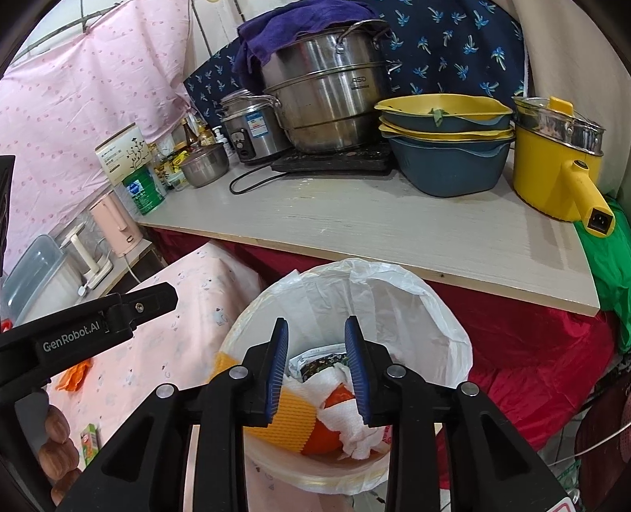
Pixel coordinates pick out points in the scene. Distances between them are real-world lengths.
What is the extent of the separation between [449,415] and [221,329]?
0.302m

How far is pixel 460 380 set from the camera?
0.152 meters

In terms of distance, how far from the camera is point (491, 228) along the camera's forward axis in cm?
26.4

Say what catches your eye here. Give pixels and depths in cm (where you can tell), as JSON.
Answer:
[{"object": "yellow electric pot", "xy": [550, 172]}, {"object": "ribbed orange foam net", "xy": [293, 419]}, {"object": "orange wrapper", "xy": [73, 374]}, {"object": "small green carton", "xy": [89, 439]}, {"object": "white plastic bag", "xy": [414, 312], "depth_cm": 25.6}]

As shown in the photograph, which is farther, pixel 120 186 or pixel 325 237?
pixel 120 186

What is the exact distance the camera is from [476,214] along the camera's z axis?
29.1 centimetres

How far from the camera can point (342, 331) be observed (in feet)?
1.195

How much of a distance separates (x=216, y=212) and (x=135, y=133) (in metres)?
0.645

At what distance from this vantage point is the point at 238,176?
0.718m

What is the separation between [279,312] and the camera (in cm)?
31.4

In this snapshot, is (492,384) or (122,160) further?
(122,160)

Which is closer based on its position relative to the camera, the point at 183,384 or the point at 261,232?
the point at 183,384

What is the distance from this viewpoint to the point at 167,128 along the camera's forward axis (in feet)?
3.232

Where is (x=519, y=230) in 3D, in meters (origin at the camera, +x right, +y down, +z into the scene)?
(0.269, -0.037, 0.243)

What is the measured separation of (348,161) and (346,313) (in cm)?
28.0

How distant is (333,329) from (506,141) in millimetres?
388

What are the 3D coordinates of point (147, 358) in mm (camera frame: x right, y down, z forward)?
(-258, 154, 289)

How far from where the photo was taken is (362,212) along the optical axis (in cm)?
36.4
